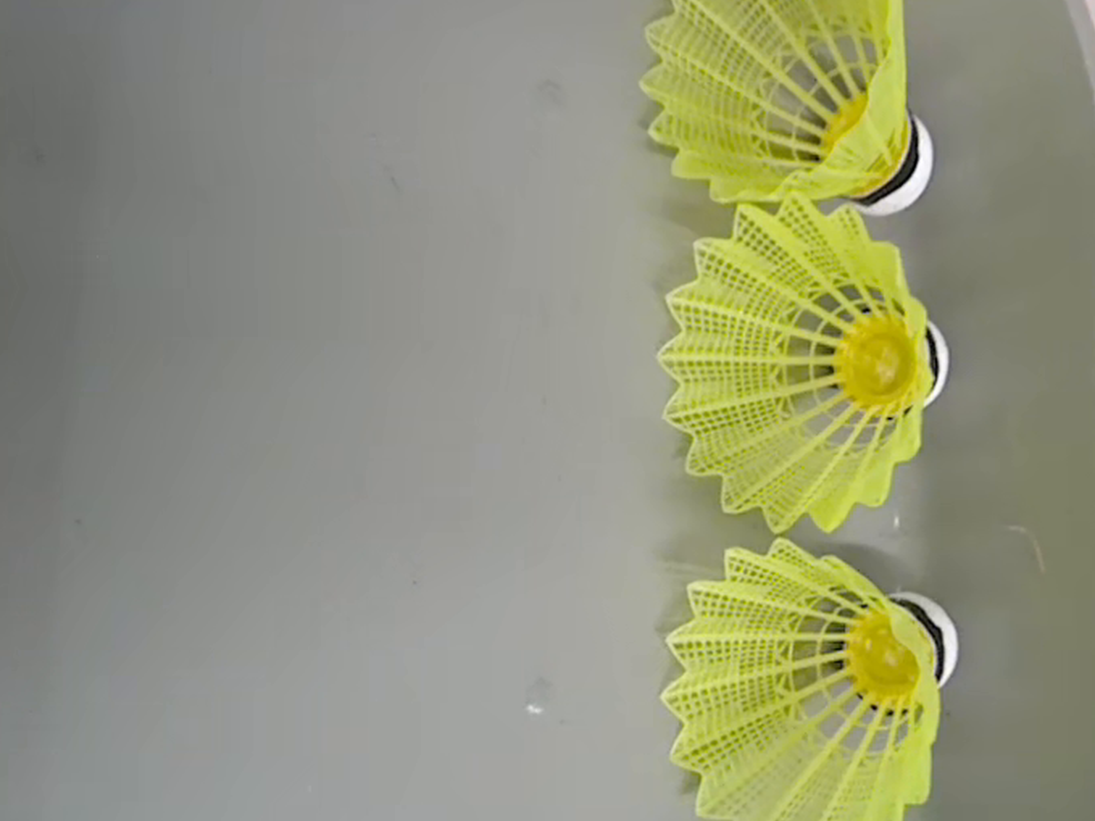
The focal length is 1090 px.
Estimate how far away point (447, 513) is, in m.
0.210
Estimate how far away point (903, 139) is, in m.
0.260
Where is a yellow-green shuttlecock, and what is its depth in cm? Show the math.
Position in the image: (802, 699)
Edges: (663, 694), (937, 726)
Apparent span = √((937 - 663)² + (726 - 694)²) = 276 px
Physical span ≈ 6.0 cm
Depth = focal length · physical span / apparent span = 1090 · 6.0 / 276 = 23.7 cm
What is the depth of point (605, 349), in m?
0.235
